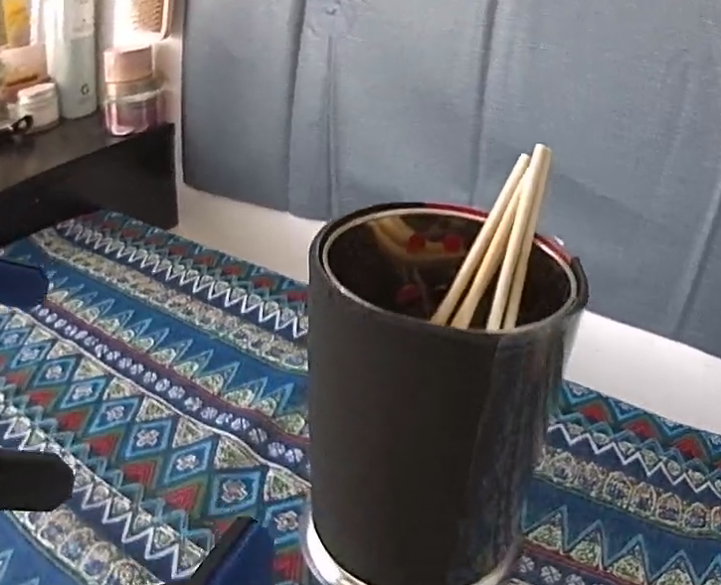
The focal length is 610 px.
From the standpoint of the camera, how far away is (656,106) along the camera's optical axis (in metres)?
0.401

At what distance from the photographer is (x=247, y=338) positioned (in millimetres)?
459

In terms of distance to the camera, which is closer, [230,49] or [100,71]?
[230,49]

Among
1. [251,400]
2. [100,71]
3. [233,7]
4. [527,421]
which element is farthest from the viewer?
[100,71]

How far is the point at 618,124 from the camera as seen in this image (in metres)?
0.424

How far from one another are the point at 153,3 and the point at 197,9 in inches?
2.32

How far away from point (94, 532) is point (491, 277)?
0.247 m

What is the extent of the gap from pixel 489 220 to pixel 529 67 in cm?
24.7

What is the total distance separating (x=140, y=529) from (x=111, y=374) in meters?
0.142

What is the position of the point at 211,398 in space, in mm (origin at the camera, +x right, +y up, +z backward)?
(-102, -68, -399)

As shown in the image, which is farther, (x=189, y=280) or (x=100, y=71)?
(x=100, y=71)

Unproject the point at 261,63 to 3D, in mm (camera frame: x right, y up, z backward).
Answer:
(-111, 236, -601)

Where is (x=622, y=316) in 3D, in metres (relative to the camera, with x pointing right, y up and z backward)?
(0.220, -0.018, -0.484)

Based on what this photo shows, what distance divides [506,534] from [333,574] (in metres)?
0.088

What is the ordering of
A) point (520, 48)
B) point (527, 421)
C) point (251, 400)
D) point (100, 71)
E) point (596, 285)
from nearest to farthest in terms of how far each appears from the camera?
1. point (527, 421)
2. point (251, 400)
3. point (520, 48)
4. point (596, 285)
5. point (100, 71)

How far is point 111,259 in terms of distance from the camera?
557mm

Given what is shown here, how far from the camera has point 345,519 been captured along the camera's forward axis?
257mm

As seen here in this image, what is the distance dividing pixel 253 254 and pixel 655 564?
0.547 metres

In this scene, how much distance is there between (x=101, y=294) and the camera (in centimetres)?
50.5

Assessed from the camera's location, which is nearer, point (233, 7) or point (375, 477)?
point (375, 477)

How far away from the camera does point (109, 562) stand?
0.912ft

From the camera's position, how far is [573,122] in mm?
445

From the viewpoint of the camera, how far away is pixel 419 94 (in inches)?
20.19
